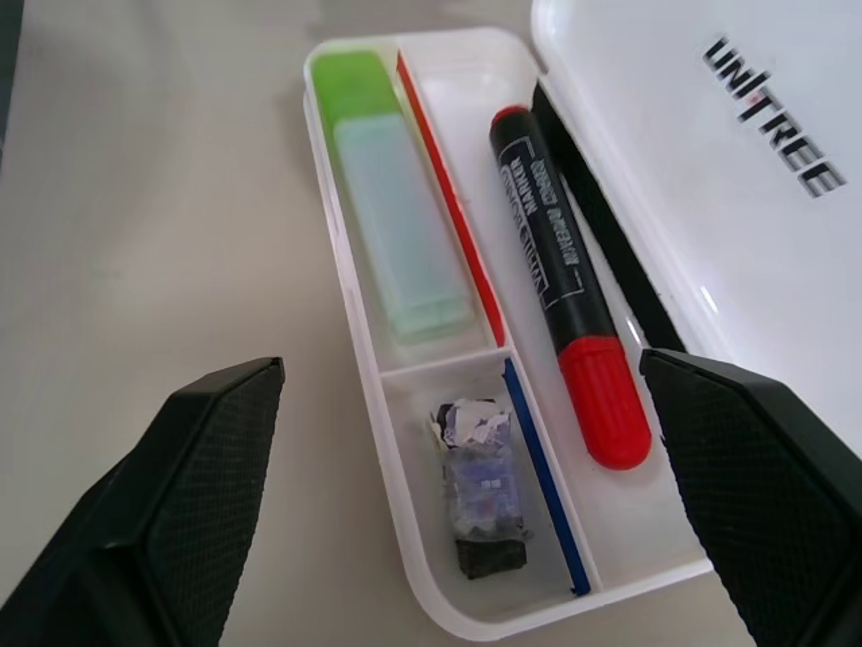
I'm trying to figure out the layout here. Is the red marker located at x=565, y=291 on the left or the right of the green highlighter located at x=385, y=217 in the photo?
right

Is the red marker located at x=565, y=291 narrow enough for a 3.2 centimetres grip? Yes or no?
yes

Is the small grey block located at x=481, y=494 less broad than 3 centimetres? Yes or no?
yes

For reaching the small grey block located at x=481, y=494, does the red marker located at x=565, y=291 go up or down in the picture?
down

